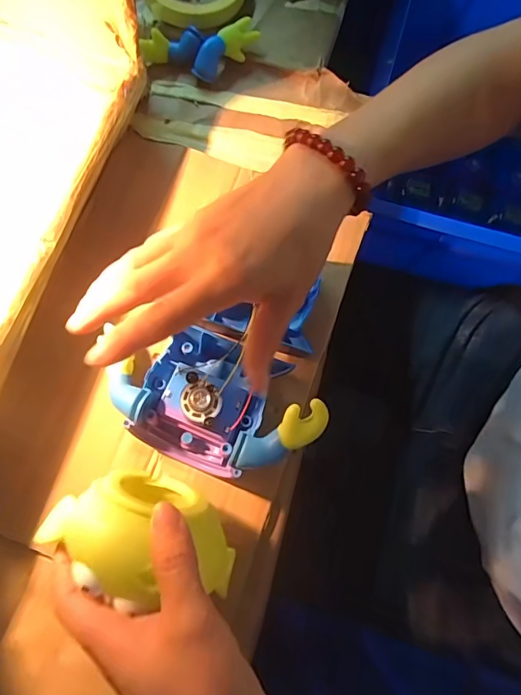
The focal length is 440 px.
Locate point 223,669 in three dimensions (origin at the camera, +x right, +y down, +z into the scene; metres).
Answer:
(-0.016, 0.130, 0.193)

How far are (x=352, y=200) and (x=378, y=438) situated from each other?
0.40m

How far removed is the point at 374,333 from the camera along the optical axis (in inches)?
21.82

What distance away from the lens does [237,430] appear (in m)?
0.30

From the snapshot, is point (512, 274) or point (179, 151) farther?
point (512, 274)

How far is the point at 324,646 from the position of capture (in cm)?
53.6

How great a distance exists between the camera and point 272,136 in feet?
1.25

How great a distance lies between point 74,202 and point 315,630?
0.54 meters

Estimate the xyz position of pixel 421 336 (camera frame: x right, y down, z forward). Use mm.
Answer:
(174, -15, 495)

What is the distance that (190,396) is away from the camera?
28.8 centimetres

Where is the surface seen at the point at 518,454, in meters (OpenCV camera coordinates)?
(0.205, 0.083, 0.378)

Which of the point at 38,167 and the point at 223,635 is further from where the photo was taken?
the point at 38,167

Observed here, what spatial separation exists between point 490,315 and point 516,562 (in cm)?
23.0

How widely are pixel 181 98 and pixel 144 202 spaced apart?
0.12 metres

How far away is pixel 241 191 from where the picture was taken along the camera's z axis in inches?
8.81

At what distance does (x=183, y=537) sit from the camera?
215 mm

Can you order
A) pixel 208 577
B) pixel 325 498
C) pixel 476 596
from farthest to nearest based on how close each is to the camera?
pixel 325 498
pixel 476 596
pixel 208 577

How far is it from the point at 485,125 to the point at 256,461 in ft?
0.83

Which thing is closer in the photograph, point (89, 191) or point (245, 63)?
point (89, 191)

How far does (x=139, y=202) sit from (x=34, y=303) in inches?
4.74

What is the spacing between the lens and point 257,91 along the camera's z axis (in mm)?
391

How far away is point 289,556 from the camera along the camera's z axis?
0.53m

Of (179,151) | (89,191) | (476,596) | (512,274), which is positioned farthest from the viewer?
(512,274)
